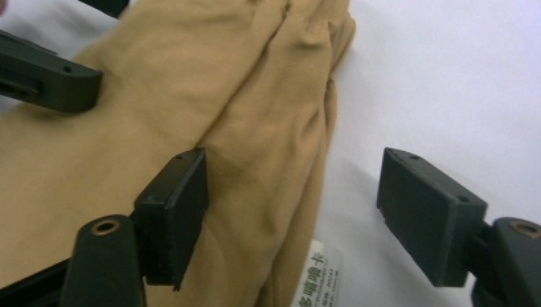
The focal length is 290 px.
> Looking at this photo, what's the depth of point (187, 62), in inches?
About 4.4 in from the camera.
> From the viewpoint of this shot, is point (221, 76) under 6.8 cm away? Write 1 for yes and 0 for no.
0
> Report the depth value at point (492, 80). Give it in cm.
It's 13.0 cm away.
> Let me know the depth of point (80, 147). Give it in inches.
Close to 4.7 in.
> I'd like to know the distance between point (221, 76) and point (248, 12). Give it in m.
Roughly 0.030 m.
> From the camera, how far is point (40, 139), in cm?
Looks like 12.7 cm.
